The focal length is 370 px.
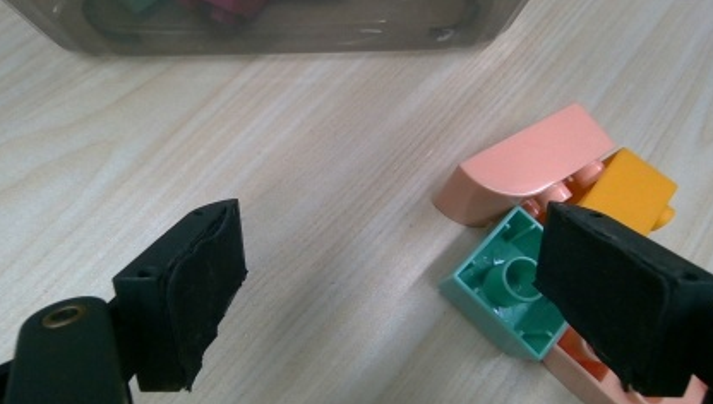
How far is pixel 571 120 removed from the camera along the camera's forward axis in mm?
116

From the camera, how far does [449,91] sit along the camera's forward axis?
156 mm

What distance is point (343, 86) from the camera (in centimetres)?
15.4

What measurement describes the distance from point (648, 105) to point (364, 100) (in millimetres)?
123

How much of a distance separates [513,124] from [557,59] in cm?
4.3

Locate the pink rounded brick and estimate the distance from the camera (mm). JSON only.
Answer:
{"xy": [530, 163], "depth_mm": 110}

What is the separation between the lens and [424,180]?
141 mm

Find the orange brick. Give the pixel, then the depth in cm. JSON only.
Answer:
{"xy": [629, 189], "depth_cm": 10.9}

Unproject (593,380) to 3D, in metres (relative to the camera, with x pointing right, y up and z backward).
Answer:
(0.066, -0.050, -0.102)

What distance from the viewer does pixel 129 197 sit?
133 millimetres

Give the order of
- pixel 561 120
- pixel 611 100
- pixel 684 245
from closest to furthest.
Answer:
pixel 561 120
pixel 684 245
pixel 611 100

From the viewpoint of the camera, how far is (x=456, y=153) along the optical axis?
5.75 inches

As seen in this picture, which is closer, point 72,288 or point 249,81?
point 72,288

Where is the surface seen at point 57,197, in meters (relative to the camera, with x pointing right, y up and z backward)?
(-0.107, 0.002, -0.132)

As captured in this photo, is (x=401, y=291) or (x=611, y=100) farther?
(x=611, y=100)

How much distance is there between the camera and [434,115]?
0.151 metres

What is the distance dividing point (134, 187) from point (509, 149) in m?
0.129

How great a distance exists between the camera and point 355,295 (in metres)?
0.125

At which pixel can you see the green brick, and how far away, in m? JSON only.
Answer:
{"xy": [501, 291], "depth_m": 0.110}

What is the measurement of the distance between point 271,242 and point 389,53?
9.5 centimetres
